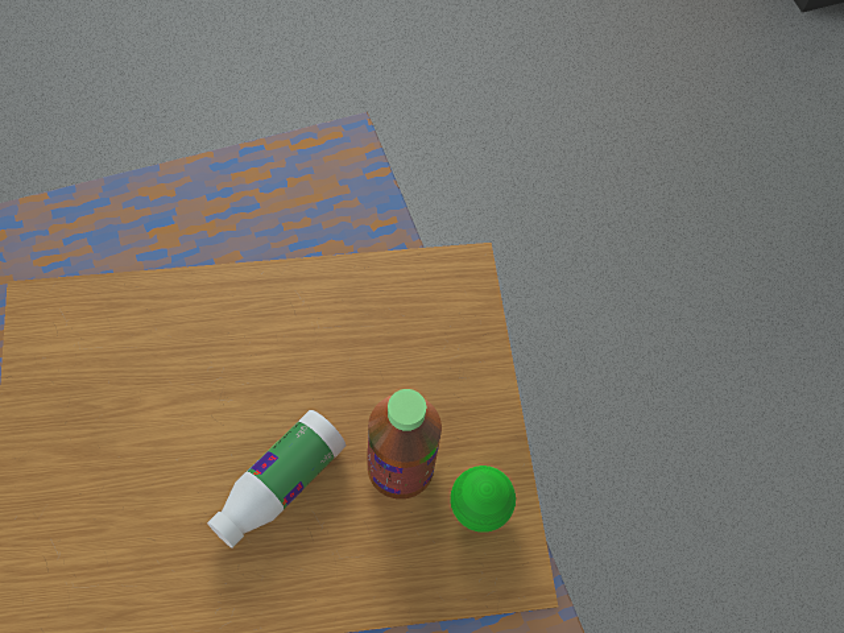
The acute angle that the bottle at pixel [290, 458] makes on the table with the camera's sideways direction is 49 degrees.
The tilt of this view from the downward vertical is 28 degrees.
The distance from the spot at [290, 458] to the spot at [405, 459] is 112 mm.
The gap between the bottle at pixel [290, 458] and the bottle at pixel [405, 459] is 21 mm.
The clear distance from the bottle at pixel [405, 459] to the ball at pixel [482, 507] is 21 mm.
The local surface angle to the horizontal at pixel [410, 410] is 0 degrees.
